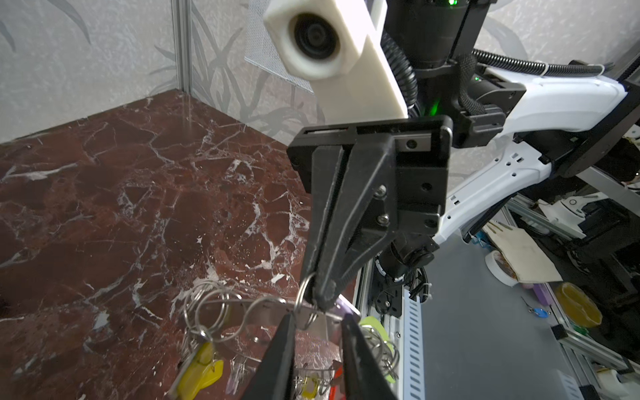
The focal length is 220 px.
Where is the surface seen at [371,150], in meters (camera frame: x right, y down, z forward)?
(0.028, -0.025, 0.121)

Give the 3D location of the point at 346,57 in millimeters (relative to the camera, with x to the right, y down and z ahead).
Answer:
(12, -59, 101)

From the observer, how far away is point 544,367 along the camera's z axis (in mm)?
483

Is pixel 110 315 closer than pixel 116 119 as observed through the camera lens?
Yes

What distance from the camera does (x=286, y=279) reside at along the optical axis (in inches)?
16.62

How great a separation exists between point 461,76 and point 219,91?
0.771 m

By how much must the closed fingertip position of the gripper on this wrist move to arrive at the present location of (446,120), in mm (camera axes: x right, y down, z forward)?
(71, -91, 29)

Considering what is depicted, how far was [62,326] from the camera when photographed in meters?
0.281

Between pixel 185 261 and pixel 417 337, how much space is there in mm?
446

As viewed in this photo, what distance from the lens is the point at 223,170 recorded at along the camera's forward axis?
556 millimetres

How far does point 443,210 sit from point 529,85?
19.2cm

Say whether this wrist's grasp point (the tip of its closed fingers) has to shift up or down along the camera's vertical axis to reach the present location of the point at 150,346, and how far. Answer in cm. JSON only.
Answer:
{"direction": "down", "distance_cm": 13.1}

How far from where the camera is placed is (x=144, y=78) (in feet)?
2.086

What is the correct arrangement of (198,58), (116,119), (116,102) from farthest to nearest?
(198,58) > (116,102) > (116,119)

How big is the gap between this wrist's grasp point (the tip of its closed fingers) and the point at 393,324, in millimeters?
405

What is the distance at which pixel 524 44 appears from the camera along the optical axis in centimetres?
48.4

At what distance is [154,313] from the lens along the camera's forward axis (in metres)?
0.321

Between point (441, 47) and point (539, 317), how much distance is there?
0.755 m

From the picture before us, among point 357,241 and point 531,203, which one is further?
point 531,203

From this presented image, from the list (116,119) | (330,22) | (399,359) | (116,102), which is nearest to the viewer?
(330,22)

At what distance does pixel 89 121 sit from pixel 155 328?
0.493 m

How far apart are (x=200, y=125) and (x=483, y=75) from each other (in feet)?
2.152

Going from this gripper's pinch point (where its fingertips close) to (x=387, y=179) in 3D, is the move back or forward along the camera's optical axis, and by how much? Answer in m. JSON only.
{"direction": "forward", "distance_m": 0.031}

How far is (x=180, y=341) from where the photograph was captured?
1.016 ft

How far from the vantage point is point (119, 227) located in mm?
381

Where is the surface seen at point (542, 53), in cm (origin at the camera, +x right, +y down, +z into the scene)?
(48.3, -29.4, 48.4)

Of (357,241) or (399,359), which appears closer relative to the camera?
(357,241)
